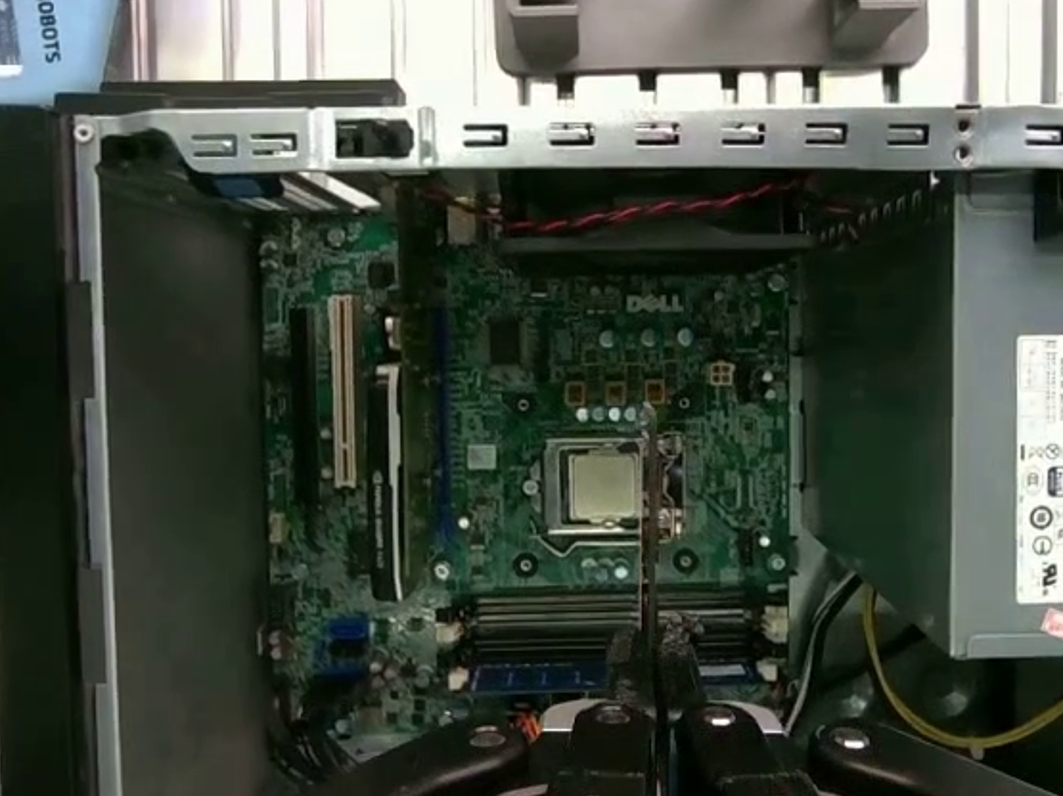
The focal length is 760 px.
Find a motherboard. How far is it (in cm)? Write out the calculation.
Pixel: (466, 404)
Opposite edges: (267, 478), (790, 473)
Span in the image = √((790 - 267)² + (478 - 473)²) = 523 px
True span ≈ 24.4 cm
Distance from the camera = focal length · true span / span in the image = 760 · 24.4 / 523 = 35.5 cm
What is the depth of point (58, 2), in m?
0.318
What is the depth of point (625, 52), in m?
0.357
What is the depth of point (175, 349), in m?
0.252
